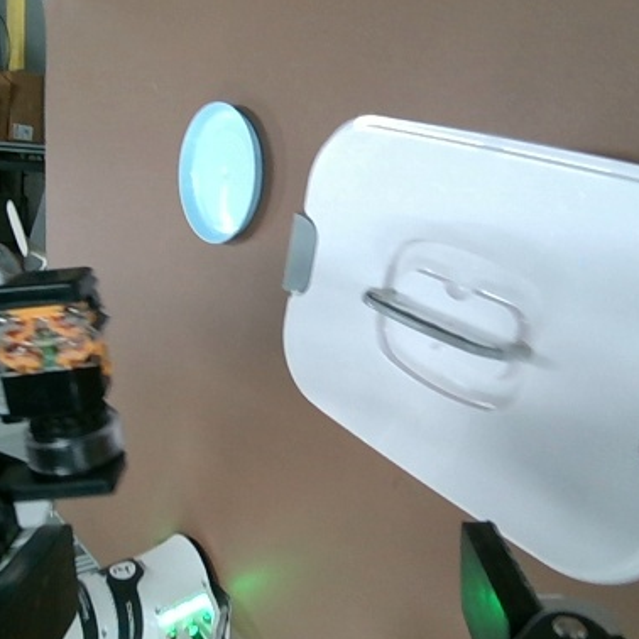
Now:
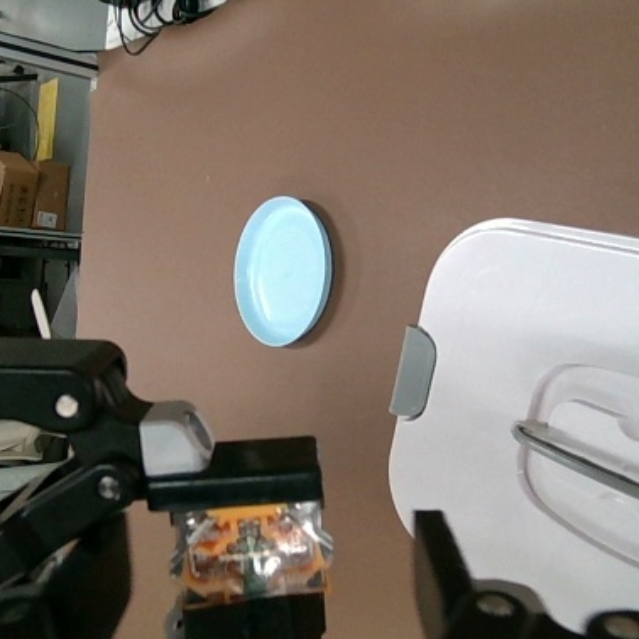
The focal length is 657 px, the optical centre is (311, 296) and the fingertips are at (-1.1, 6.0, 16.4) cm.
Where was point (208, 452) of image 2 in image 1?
[10, 274]
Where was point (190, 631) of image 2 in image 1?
[7, 391]
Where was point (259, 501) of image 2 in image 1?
[39, 303]
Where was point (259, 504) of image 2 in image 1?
[41, 306]
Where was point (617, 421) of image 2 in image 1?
[445, 285]
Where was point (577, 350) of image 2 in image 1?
[418, 228]
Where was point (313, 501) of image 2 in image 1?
[76, 302]
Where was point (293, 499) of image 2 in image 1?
[63, 302]
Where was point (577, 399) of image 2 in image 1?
[419, 269]
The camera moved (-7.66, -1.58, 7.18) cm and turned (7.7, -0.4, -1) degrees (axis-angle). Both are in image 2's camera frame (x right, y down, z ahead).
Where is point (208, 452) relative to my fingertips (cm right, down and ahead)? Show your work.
Same point in image 1: (10, 274)
Lens distortion: small
Without the rotation = (10, 274) rotated by (-7.7, 0.4, 1) degrees = (14, 357)
Parallax in x = 14 − 208 = -194 px
Pixels from centre = 14 − 311 = -297 px
Depth = (focal length × move right − pixels from centre × move ahead) ÷ parallax = (657 × (-7.66) − (-297) × 7.18) ÷ (-194) = (-5032.62 − (-2132.46)) ÷ (-194) = -2900.16 ÷ (-194) = 14.9 cm
Right of the camera = (x − centre x) × depth ÷ focal length = (208 − 311) × 14.9 ÷ 657 = -2.3 cm
Down from the camera = (y − centre y) × depth ÷ focal length = (452 − 296) × 14.9 ÷ 657 = 3.5 cm
From the fingertips = (right, down, depth) − fingertips = (-2.3, 3.5, 14.9) − (-1.1, 6.0, 16.4) = (-1.2, -2.5, -1.5) cm
Would closing now pinch that exact spot? no
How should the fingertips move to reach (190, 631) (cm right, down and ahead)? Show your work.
Same point in image 1: (7, 391)
Lens distortion: small
Without the rotation = (7, 391) rotated by (-7.7, 0.4, 1) degrees = (2, 478)
Parallax in x = 2 − 190 = -188 px
Pixels from centre = 2 − 311 = -309 px
Depth = (focal length × move right − pixels from centre × move ahead) ÷ parallax = (657 × (-7.66) − (-309) × 7.18) ÷ (-188) = (-5032.62 − (-2218.62)) ÷ (-188) = -2814 ÷ (-188) = 15.0 cm
Right of the camera = (x − centre x) × depth ÷ focal length = (190 − 311) × 15.0 ÷ 657 = -2.8 cm
Down from the camera = (y − centre y) × depth ÷ focal length = (631 − 296) × 15.0 ÷ 657 = 7.6 cm
From the fingertips = (right, down, depth) − fingertips = (-2.8, 7.6, 15.0) − (-1.1, 6.0, 16.4) = (-1.7, 1.6, -1.4) cm
Would closing now pinch that exact spot? maybe
